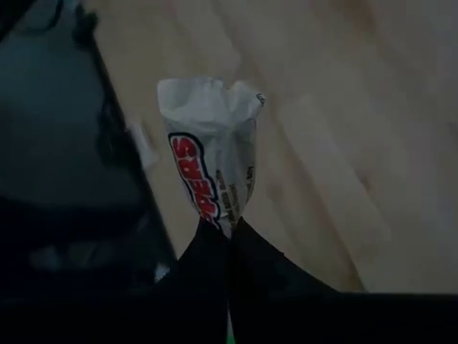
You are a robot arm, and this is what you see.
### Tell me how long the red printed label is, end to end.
The length of the red printed label is about 0.028m.

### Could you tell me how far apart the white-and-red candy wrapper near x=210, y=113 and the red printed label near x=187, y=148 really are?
The direct distance between the white-and-red candy wrapper near x=210, y=113 and the red printed label near x=187, y=148 works out to 0.012m.

